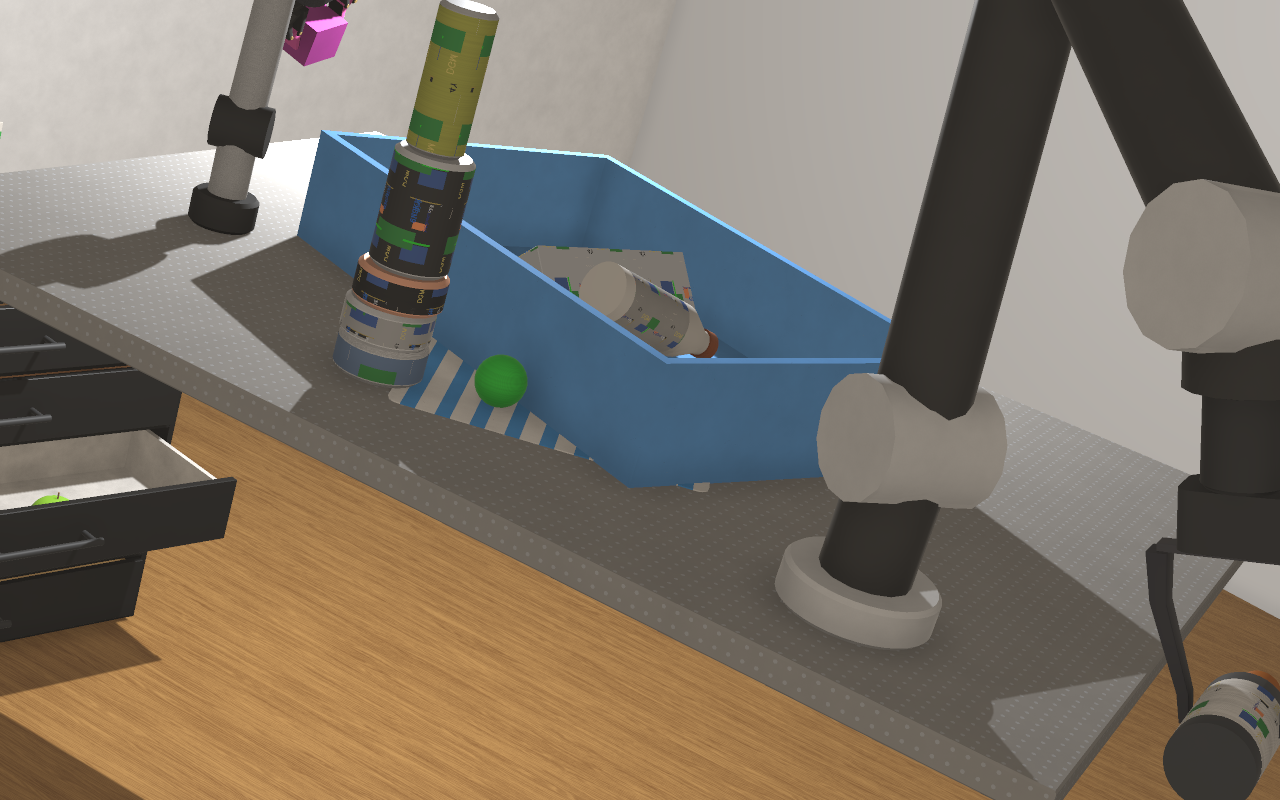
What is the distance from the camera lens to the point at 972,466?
156.8 centimetres

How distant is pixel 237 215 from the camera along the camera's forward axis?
209.4 cm

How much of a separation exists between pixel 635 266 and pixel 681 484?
36.2 centimetres

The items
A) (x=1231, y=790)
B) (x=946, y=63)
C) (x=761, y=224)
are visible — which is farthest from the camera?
(x=761, y=224)

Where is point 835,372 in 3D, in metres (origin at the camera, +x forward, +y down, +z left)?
(1.867, -0.026, -0.182)

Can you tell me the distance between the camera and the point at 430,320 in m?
1.82

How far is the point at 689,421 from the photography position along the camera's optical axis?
177.1cm

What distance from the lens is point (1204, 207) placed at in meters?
1.19

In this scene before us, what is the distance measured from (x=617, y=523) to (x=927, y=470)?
0.28 meters

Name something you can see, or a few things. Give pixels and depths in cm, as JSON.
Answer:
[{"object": "can", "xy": [398, 291], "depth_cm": 178.0}]

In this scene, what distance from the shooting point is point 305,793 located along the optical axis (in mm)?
2883

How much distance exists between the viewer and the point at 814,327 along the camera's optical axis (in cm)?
212.3

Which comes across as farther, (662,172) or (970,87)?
(662,172)

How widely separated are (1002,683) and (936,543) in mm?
264

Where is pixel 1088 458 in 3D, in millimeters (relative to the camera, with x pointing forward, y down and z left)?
(2215, 65, -496)

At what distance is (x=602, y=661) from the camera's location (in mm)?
3522

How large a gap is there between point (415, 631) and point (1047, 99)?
213.9 cm

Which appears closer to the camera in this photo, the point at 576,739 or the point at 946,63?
the point at 576,739
